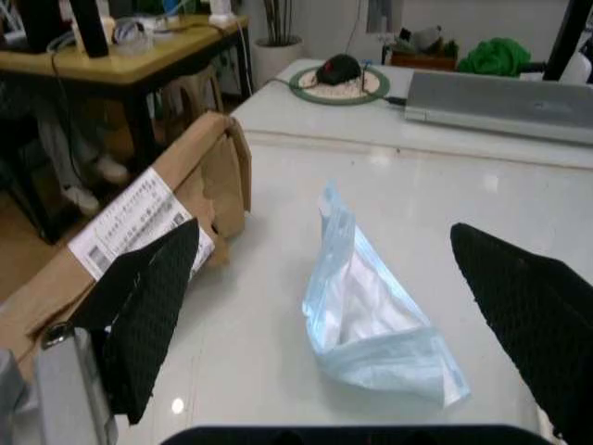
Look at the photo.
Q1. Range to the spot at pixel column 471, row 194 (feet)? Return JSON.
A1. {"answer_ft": 1.2}

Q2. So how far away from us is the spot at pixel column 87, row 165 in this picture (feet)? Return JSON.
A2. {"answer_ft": 5.3}

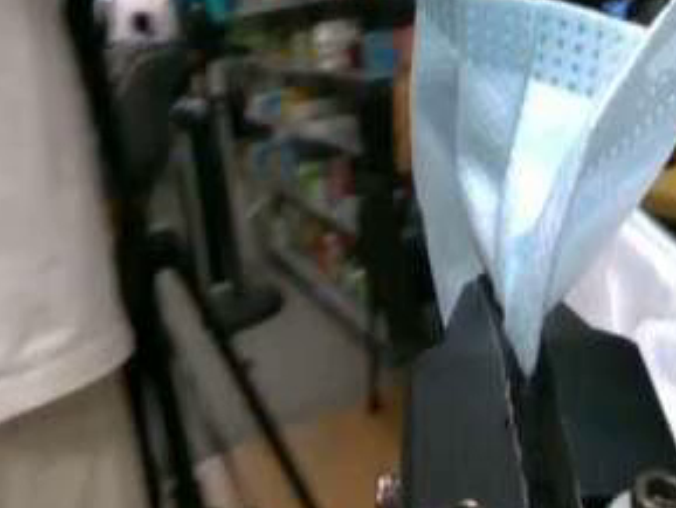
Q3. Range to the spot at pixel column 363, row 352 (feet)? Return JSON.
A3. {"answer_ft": 9.8}

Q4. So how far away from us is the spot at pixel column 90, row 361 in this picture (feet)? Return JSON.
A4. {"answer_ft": 2.2}

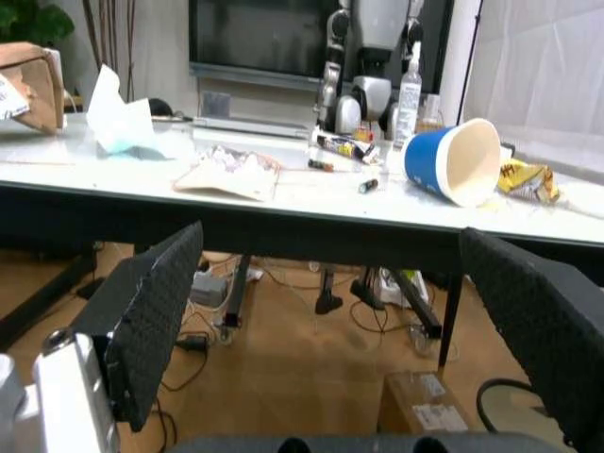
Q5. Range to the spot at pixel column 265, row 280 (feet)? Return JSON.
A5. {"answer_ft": 6.4}

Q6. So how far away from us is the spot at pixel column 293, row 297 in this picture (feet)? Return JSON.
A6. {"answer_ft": 6.0}

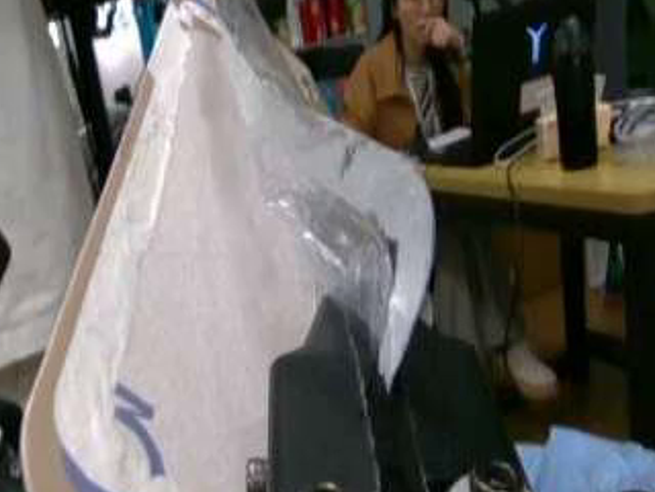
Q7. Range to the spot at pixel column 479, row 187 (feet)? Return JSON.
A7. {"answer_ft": 4.8}

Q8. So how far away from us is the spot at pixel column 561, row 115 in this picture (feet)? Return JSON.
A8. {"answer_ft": 4.3}

